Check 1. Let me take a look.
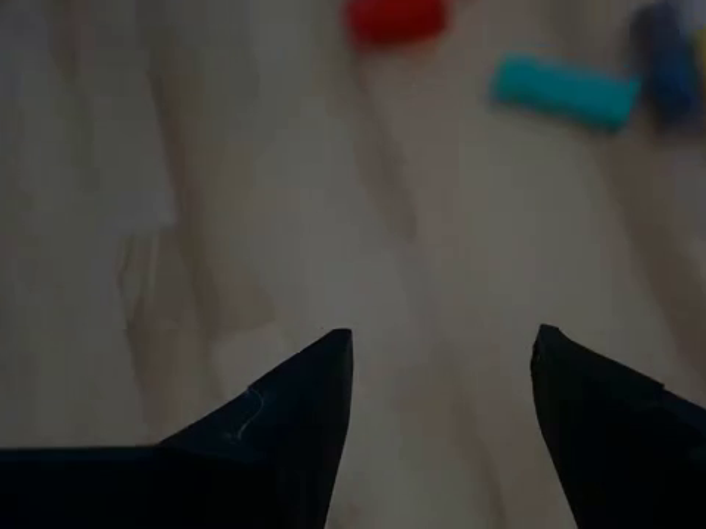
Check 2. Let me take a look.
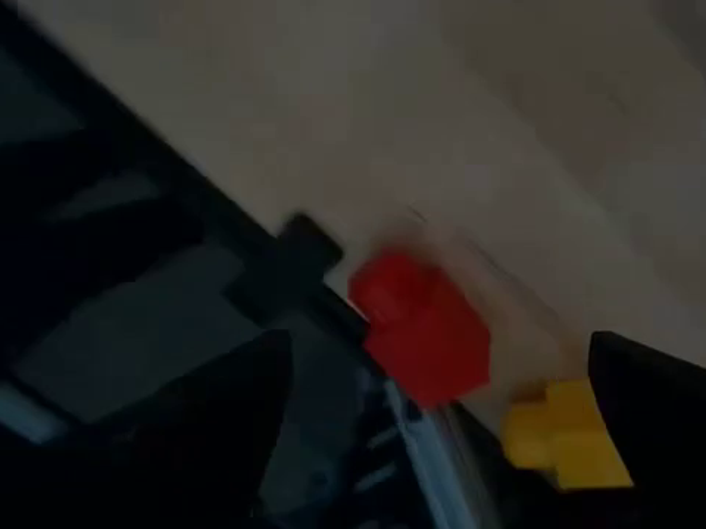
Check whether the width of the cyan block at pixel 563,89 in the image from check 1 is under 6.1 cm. Yes.
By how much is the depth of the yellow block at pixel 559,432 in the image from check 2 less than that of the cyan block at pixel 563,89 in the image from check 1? 8.1 cm.
